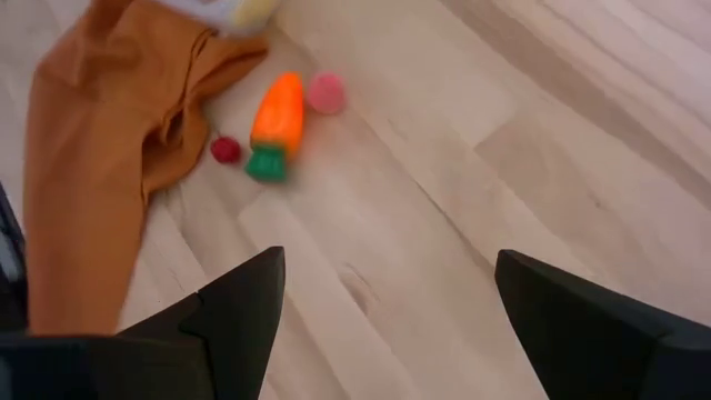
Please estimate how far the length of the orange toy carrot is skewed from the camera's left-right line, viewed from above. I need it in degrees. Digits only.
76
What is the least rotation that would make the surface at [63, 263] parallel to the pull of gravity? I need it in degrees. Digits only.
68
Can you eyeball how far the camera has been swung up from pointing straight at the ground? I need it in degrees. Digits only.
17
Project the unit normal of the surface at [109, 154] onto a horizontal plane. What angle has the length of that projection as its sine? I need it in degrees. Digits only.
9
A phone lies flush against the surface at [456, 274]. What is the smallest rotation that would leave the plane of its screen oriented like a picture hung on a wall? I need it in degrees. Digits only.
90
